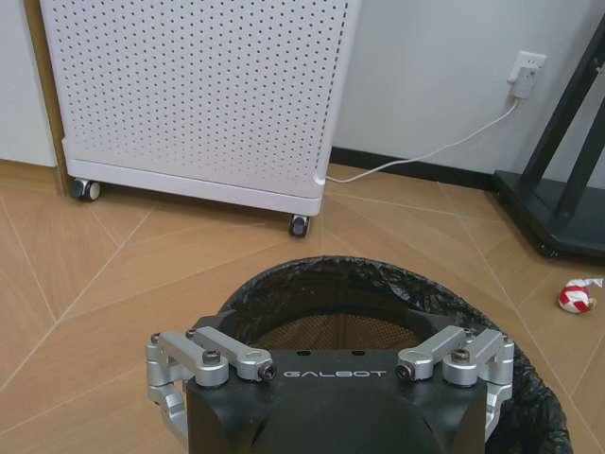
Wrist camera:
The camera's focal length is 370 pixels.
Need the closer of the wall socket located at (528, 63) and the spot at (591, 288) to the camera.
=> The spot at (591, 288)
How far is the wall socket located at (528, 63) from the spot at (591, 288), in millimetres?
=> 640 millimetres
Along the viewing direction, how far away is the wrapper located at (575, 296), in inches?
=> 29.4 inches
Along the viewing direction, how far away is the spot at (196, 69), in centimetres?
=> 65.6 centimetres
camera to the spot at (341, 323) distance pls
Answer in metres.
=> 0.367 metres
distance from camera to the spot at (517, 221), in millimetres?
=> 1081 millimetres
